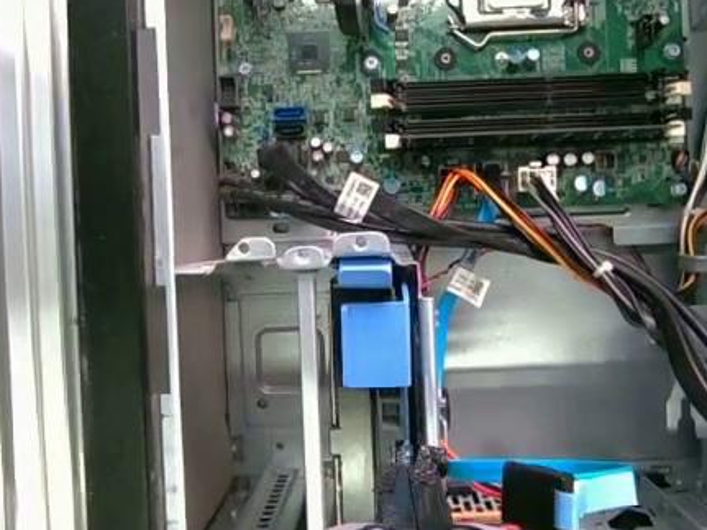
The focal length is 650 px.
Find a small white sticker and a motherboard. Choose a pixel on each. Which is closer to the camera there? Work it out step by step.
Small white sticker: at (360, 189), depth ~ 26.6 cm
Motherboard: at (440, 4), depth ~ 33.8 cm
Compare the depths: 26.6 < 33.8
Answer: small white sticker
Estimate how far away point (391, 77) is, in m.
0.34
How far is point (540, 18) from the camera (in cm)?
33.3
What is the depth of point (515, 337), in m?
0.35
